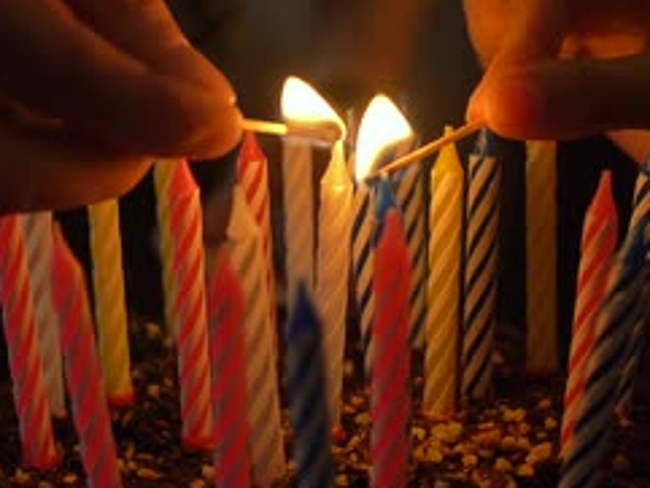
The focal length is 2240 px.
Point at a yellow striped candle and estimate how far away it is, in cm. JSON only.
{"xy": [257, 346], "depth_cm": 35.7}
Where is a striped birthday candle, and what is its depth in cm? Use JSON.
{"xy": [389, 378], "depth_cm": 34.9}
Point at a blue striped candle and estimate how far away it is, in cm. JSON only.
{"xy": [314, 456], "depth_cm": 32.7}
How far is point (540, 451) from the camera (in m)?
0.389
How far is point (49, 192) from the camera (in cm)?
34.4
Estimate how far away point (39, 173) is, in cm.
34.1
